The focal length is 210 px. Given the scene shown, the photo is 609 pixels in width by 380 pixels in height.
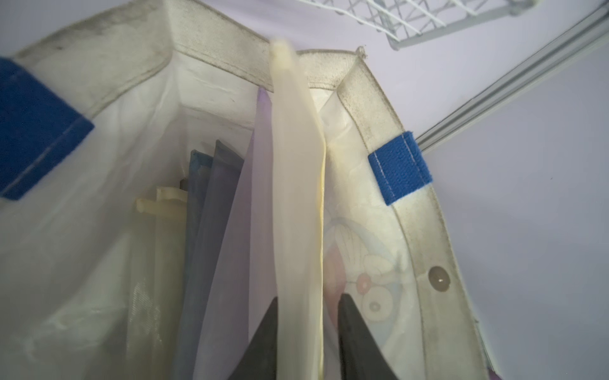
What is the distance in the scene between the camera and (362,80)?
0.157 m

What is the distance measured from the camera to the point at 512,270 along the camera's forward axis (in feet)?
1.399

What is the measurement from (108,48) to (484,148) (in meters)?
0.585

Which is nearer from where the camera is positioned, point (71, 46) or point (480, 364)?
point (71, 46)

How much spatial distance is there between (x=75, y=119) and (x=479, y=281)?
0.647m

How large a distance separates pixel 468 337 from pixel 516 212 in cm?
44.3

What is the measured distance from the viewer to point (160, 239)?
6.55 inches

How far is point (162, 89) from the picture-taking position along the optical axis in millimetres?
120

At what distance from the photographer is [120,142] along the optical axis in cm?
11.2

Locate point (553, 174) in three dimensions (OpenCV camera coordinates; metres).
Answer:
(0.430, -0.020, 0.372)

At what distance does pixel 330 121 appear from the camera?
0.602 ft

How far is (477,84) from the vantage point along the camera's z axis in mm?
415

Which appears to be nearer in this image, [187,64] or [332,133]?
[187,64]

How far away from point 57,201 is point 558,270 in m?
0.633

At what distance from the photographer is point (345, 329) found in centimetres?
7.8

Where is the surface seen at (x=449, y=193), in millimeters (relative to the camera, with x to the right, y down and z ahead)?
(342, 14, 513)

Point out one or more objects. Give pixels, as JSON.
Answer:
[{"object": "cream pencil pouch", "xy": [296, 197]}, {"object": "see-through lilac pouch", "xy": [260, 197]}]

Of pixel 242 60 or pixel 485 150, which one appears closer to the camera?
pixel 242 60
